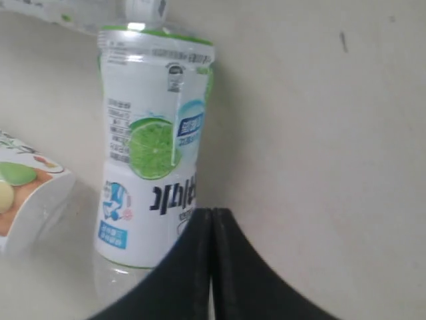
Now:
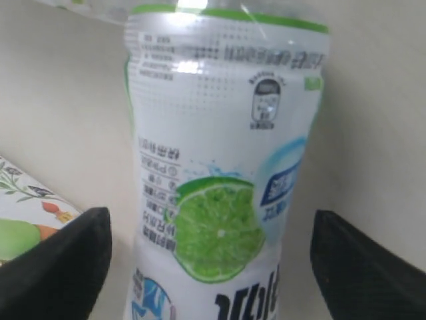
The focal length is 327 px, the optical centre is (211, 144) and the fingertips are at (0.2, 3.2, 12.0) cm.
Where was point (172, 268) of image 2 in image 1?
[128, 173]
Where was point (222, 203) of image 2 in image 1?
[154, 133]
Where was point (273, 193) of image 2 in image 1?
[184, 130]
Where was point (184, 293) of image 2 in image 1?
[135, 187]
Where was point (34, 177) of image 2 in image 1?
[25, 142]
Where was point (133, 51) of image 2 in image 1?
[103, 50]
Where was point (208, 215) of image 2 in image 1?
[147, 140]
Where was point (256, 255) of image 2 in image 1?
[176, 165]
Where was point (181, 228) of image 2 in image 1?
[132, 148]
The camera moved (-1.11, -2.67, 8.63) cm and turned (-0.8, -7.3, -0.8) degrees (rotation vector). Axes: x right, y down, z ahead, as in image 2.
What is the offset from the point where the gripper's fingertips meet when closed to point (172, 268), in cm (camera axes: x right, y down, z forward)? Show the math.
Same point in image 1: (128, 173)
Lens distortion: small
With the camera's turn undone = (128, 173) rotated by (0.8, 7.3, 0.8) degrees = (171, 167)
Disparity in y = 167 - 268 = -101 px
Pixels from centre = 167 - 144 = 23 px
Depth = (focal length × move down - pixels from centre × move ahead) / disparity = (327 × (-2.67) - 23 × 8.63) / (-101) = (-873.09 - 198.49) / (-101) = -1071.58 / (-101) = 10.6 cm
Right of the camera = (x - centre x) × depth / focal length = (172 - 211) × 10.6 / 327 = -1.3 cm
Down from the camera = (y - centre y) × depth / focal length = (268 - 144) × 10.6 / 327 = 4.0 cm
From the fingertips = (right, down, depth) - fingertips = (-1.3, 4.0, 10.6) - (0.2, 3.2, 12.0) = (-1.5, 0.8, -1.4) cm
Is that point where the fingertips would close? yes
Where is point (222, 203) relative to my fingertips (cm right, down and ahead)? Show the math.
Same point in image 1: (154, 133)
Lens distortion: small
With the camera's turn undone = (154, 133) rotated by (0.8, 7.3, 0.8) degrees = (196, 128)
Disparity in y = 128 - 203 = -75 px
Pixels from centre = 128 - 144 = -16 px
Depth = (focal length × move down - pixels from centre × move ahead) / disparity = (327 × (-2.67) - (-16) × 8.63) / (-75) = (-873.09 - (-138.08)) / (-75) = -735.01 / (-75) = 9.8 cm
Right of the camera = (x - centre x) × depth / focal length = (222 - 211) × 9.8 / 327 = 0.3 cm
Down from the camera = (y - centre y) × depth / focal length = (203 - 144) × 9.8 / 327 = 1.8 cm
From the fingertips = (right, down, depth) - fingertips = (0.3, 1.8, 9.8) - (0.2, 3.2, 12.0) = (0.1, -1.4, -2.2) cm
Is that point where the fingertips would close? no
